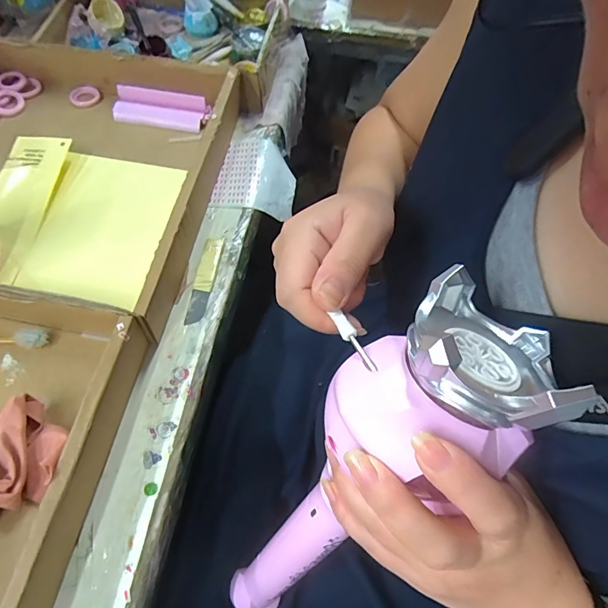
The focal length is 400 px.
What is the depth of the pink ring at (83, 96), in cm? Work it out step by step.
Opposite edges: (68, 96), (102, 96)
True size ≈ 4.3 cm
Size in the image = 102 - 68 = 34 px
Distance from the camera = focal length × true size / size in the image = 400 × 4.3 / 34 = 50.6 cm
